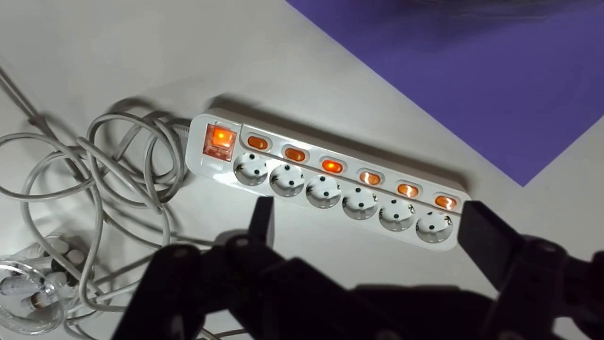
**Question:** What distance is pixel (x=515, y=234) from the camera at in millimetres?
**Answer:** 128 mm

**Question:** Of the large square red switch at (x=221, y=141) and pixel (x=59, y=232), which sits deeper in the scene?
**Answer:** pixel (x=59, y=232)

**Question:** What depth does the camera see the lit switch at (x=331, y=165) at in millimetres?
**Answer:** 372 mm

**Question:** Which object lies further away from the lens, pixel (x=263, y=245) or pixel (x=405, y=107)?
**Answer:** pixel (x=405, y=107)

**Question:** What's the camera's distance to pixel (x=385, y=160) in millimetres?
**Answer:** 387 mm

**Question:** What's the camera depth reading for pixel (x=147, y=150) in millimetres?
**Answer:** 423 mm

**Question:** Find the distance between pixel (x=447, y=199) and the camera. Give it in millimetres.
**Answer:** 370 mm

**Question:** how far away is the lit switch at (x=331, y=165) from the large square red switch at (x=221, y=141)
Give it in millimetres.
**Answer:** 122 mm

